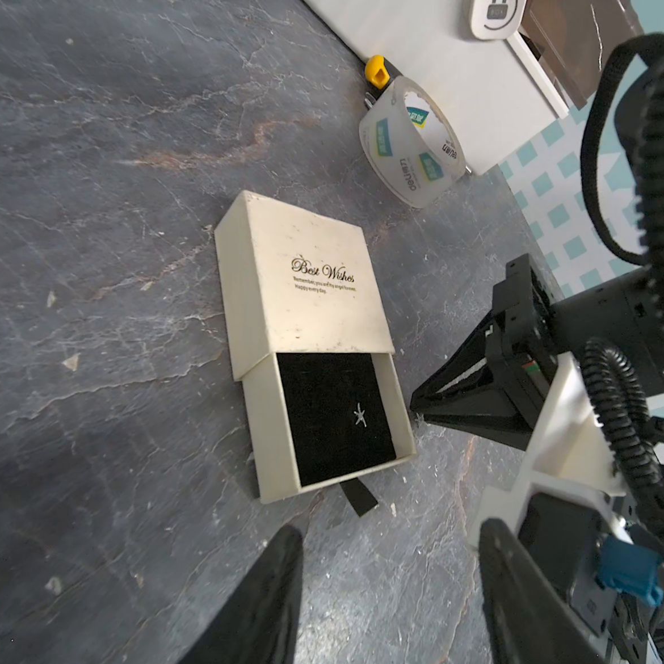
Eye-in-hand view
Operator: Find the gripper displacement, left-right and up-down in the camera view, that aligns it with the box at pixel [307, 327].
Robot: 0.038 m to the left; 0.009 m up
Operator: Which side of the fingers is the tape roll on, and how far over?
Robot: 0.018 m to the right
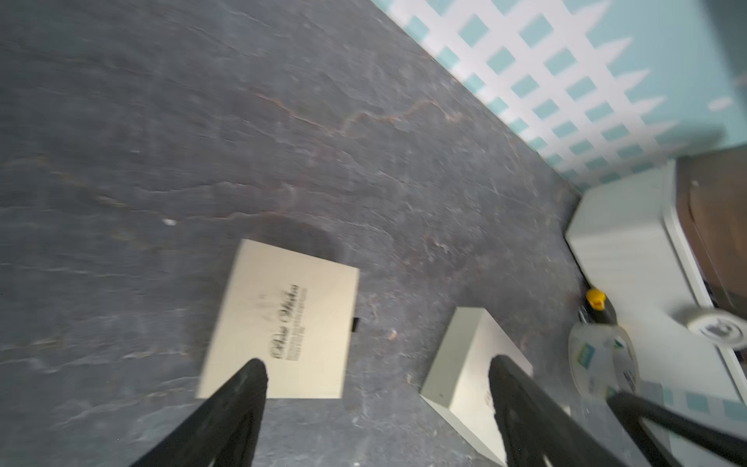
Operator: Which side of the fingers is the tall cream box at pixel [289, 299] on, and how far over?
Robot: 0.054 m to the left
